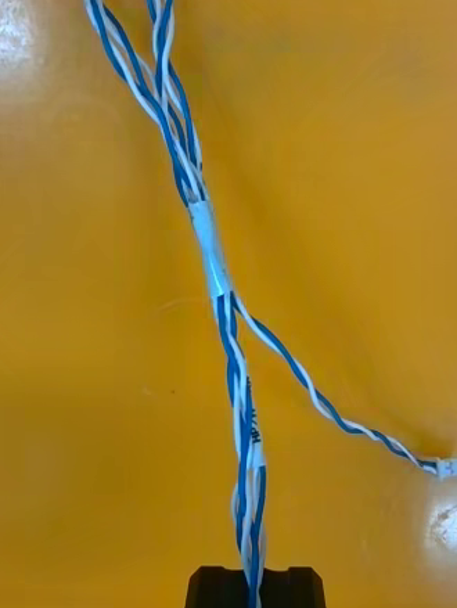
more distant of pixel (252, 49) / pixel (342, 352) = pixel (342, 352)
pixel (53, 263) camera depth (centimetres) = 13
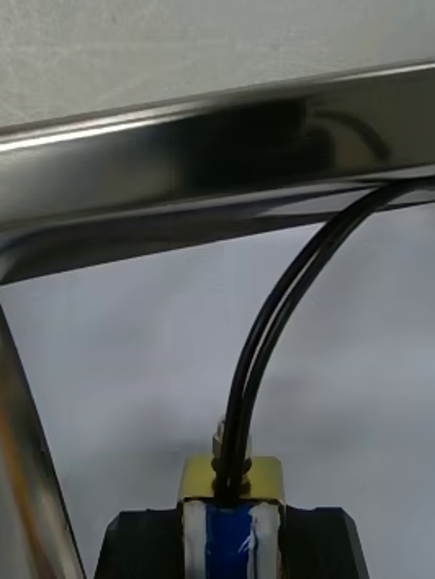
more distant of pixel (134, 555) / pixel (125, 136) = pixel (134, 555)
pixel (215, 58) camera depth (centimetres) = 10
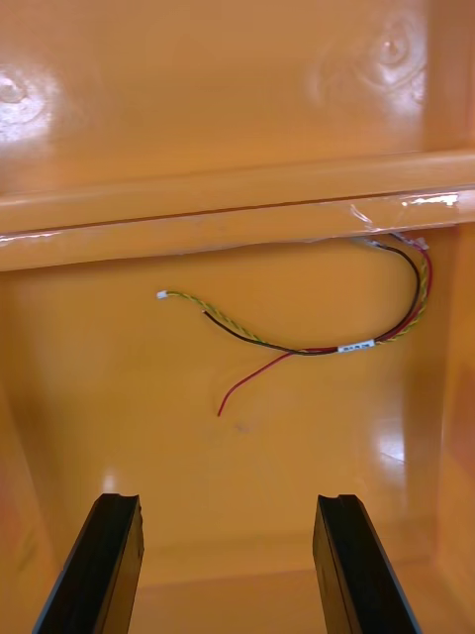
more distant of pixel (388, 229) / pixel (374, 406) = pixel (374, 406)
pixel (141, 366) camera depth (centimetres) = 26
